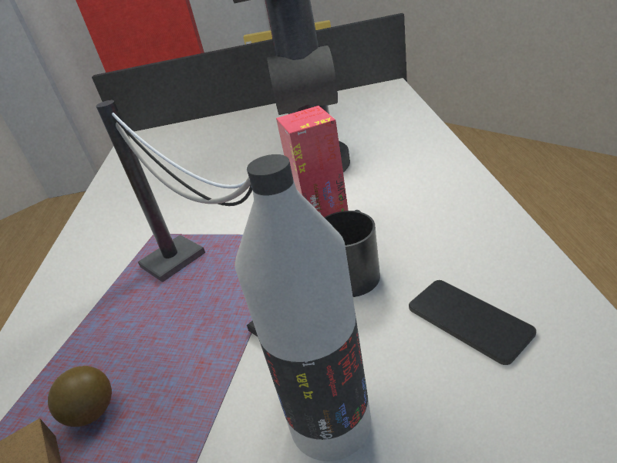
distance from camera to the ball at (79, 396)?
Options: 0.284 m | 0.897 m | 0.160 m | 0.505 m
0.505 m
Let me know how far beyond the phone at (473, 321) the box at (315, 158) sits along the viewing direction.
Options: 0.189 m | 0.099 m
0.099 m
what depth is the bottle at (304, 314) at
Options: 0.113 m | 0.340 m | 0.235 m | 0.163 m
0.340 m
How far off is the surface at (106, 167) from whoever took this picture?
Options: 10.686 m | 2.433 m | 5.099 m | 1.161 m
1.161 m
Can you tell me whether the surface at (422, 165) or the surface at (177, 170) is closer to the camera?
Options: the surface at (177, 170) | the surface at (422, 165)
the surface at (422, 165)
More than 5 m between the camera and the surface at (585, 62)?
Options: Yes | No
No
